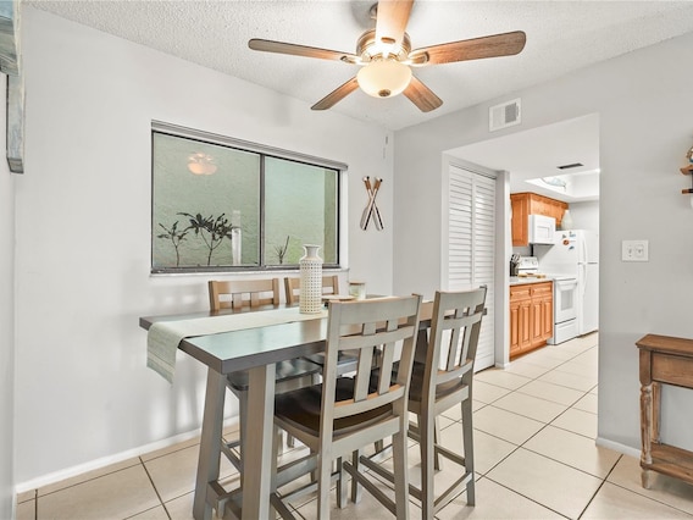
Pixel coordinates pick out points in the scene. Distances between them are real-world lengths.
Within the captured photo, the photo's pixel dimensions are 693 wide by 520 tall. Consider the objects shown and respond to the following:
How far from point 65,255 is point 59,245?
0.19 feet

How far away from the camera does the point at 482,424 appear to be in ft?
8.57

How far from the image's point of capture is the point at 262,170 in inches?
116

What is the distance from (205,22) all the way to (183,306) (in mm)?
1701

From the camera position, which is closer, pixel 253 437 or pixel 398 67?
pixel 253 437

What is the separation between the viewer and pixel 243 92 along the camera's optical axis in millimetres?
2733

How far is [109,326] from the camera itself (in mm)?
2195

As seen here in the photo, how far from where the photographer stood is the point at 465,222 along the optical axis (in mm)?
3635

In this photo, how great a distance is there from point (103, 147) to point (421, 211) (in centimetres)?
252

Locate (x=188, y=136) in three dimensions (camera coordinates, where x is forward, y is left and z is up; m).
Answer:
(2.55, 1.07, 0.84)

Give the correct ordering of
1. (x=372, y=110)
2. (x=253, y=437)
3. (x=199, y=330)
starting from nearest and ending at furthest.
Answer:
(x=253, y=437) < (x=199, y=330) < (x=372, y=110)

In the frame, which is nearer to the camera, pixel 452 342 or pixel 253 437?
pixel 253 437

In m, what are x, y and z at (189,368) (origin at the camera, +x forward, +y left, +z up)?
(2.51, 1.05, -0.72)

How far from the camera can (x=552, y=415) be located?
2732 mm

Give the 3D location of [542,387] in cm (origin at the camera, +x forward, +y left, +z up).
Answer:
(330, -180, -117)

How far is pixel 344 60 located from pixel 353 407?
64.3 inches

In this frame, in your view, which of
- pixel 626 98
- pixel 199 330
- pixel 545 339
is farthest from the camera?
pixel 545 339

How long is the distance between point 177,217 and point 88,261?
626 mm

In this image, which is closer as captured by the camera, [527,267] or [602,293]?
[602,293]

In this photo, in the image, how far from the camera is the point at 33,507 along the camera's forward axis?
1826mm

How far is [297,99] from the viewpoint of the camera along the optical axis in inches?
118

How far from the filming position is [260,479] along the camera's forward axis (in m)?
1.28

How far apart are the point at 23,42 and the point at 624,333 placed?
148 inches
